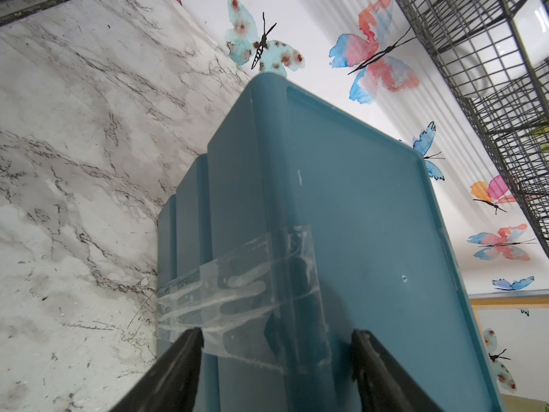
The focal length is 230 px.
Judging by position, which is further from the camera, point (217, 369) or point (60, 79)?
point (60, 79)

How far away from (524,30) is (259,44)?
0.353 meters

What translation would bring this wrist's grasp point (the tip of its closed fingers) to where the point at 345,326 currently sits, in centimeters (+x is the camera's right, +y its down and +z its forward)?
(2.9, -0.6, 0.0)

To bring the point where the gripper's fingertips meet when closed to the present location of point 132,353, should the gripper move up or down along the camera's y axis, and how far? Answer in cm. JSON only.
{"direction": "down", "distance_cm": 8.3}

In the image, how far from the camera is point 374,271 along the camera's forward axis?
122 mm

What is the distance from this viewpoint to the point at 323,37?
0.385 meters

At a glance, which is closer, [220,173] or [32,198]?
[220,173]

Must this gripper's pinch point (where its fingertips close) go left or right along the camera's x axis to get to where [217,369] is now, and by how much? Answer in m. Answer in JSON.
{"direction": "left", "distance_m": 0.031}

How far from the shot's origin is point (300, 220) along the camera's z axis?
0.093 metres

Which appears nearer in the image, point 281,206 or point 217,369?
point 281,206

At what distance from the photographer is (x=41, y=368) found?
0.186 meters

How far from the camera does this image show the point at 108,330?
0.218 metres

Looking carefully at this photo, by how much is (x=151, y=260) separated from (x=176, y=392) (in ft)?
0.706

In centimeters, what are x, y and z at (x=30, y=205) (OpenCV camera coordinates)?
(-22.5, -0.1, 21.3)

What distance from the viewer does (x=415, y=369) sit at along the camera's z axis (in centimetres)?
11.9

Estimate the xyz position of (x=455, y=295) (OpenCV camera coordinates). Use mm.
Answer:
(142, 66, 179)

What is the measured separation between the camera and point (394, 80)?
1.312 ft

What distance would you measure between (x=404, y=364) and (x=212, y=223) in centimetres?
12.5

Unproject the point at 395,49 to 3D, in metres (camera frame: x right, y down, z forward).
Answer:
(0.192, -0.232, 0.369)

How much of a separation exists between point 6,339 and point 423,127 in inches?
24.06

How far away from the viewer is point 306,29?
0.383m

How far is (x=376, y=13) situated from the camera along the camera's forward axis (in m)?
0.345

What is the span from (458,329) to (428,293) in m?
0.043

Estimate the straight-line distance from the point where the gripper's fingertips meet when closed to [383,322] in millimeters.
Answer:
57

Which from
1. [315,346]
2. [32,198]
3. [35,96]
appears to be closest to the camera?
[315,346]

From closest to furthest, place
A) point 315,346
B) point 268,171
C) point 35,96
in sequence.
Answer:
point 315,346 < point 268,171 < point 35,96

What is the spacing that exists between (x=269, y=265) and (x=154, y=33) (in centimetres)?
41.6
